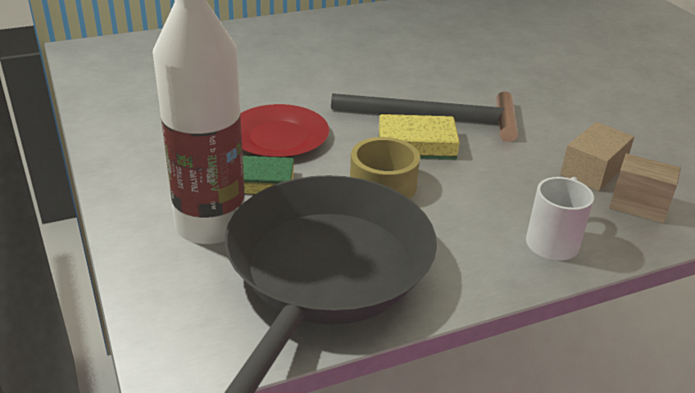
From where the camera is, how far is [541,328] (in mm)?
1929

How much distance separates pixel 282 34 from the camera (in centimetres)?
139.5

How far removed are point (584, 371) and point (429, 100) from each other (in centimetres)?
95.0

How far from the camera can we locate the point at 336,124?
1.137 m

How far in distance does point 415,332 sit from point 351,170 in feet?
0.890

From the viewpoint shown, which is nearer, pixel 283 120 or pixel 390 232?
pixel 390 232

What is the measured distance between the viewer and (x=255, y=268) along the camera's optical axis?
0.862 meters

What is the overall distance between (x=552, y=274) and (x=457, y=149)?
10.05 inches

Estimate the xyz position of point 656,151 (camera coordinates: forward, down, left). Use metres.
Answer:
(1.108, -0.066, -0.457)

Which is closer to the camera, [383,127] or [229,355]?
[229,355]

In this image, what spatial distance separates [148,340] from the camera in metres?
0.772

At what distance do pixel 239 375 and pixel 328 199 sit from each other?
0.337m

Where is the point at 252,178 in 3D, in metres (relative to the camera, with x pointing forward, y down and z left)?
(0.972, -0.024, 0.124)

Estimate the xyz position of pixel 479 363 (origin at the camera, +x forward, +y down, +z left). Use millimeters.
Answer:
(1825, 408, -322)

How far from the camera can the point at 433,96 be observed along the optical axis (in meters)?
1.223

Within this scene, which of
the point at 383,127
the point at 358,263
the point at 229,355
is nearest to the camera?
the point at 229,355

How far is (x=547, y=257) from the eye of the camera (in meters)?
0.900

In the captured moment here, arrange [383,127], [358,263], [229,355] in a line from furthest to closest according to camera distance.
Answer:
[383,127], [358,263], [229,355]

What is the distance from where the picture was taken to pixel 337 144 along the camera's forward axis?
3.583 feet

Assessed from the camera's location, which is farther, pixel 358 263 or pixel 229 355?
pixel 358 263

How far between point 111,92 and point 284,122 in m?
0.292

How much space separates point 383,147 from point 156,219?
315mm

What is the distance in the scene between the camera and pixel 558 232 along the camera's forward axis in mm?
875
